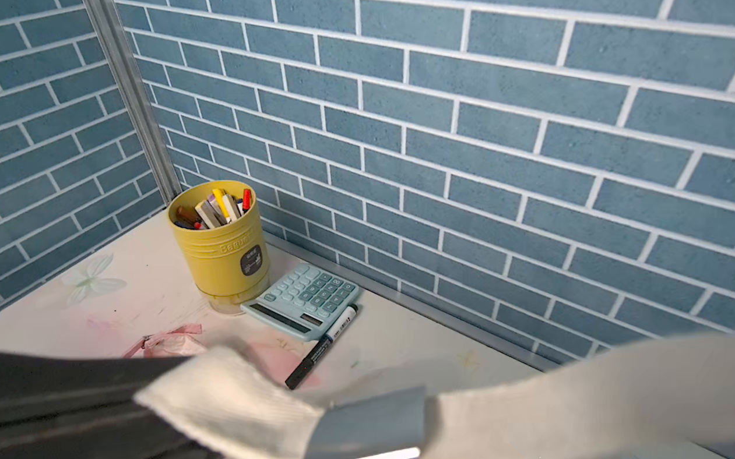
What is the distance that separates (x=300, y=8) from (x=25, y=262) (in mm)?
640

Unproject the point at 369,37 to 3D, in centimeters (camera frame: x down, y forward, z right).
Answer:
(-20.2, 45.1, 0.2)

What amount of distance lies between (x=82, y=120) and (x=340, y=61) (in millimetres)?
519

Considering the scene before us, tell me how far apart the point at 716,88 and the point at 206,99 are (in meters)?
0.660

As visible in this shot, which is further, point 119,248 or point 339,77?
point 119,248

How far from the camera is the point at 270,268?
0.662 metres

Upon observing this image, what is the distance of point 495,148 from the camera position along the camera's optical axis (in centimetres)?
43.8

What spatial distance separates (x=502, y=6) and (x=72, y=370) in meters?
0.409

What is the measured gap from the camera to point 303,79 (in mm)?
535

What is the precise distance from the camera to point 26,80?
0.622 metres

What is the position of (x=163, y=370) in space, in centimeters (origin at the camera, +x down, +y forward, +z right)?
(2.5, 7.2, -3.8)

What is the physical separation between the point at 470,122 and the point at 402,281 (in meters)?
0.277

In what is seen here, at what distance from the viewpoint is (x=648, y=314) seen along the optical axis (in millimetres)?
440

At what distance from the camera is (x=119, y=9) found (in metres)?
0.669

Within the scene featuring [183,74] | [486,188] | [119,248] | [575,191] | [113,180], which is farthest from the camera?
[113,180]

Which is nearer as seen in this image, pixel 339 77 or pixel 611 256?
pixel 611 256

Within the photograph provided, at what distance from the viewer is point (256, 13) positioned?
521mm

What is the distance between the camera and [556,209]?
1.431 feet

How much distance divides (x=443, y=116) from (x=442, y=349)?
0.295 meters

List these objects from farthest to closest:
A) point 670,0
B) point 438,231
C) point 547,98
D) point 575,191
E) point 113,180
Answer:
1. point 113,180
2. point 438,231
3. point 575,191
4. point 547,98
5. point 670,0

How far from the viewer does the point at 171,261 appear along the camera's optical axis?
27.38 inches

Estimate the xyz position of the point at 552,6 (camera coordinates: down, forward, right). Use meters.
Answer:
(-0.180, 0.347, 0.160)
